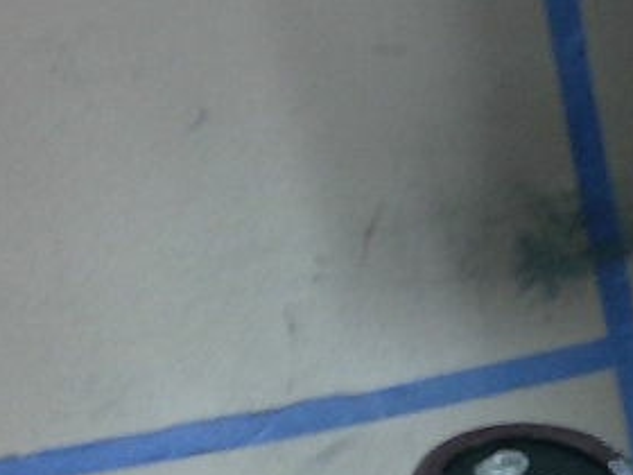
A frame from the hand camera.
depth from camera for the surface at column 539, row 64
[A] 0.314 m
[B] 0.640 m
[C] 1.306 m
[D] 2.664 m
[A] 0.314 m
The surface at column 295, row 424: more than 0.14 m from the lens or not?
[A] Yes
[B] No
[A] Yes
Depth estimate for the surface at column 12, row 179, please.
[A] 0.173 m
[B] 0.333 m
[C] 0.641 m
[B] 0.333 m
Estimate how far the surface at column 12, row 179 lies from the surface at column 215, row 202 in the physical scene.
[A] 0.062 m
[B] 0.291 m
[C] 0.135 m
[A] 0.062 m
